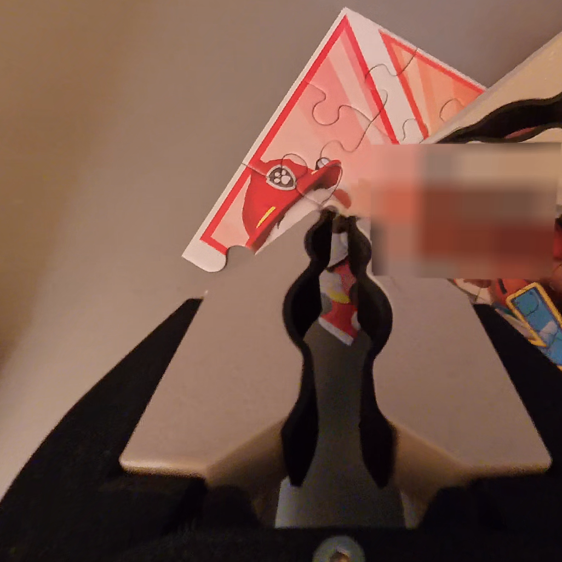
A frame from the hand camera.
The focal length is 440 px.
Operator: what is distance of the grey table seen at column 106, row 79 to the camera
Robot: Approx. 0.170 m
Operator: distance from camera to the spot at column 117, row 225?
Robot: Approx. 0.162 m
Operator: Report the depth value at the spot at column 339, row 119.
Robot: Approx. 0.165 m
